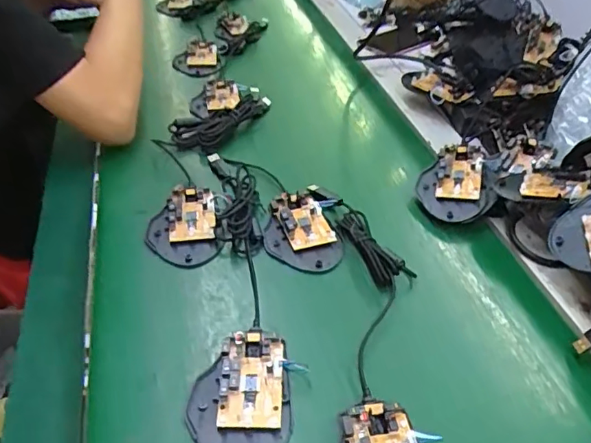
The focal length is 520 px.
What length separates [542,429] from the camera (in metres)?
0.37

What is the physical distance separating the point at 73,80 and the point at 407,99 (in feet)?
1.42

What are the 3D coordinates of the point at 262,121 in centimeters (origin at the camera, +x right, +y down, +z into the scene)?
(-4.4, -13.2, 68.7)

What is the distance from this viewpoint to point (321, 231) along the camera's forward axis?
1.657 feet

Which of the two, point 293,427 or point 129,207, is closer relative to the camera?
point 293,427

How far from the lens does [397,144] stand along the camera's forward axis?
159.7 cm

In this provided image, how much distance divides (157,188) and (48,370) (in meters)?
0.23

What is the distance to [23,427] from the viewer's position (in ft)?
1.20

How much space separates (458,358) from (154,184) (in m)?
0.36

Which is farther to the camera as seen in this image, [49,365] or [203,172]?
[203,172]

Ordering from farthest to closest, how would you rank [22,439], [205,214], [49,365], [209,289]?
1. [205,214]
2. [209,289]
3. [49,365]
4. [22,439]

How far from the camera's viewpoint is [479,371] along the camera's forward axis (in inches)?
15.86

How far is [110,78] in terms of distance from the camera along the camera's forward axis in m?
0.57

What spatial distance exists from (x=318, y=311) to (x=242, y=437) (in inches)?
5.09

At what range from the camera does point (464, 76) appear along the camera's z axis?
2.219 ft

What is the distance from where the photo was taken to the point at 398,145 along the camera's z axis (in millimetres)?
1599

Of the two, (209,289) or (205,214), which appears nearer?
(209,289)

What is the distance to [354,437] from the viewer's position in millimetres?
346

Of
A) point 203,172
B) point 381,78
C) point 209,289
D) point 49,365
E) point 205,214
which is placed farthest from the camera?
point 381,78

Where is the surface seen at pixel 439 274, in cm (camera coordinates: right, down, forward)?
(13.7, 5.0, 48.8)

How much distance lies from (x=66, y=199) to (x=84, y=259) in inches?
3.46

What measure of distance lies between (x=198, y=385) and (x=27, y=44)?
414mm

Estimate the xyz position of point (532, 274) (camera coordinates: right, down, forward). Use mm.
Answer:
(225, 50, 487)
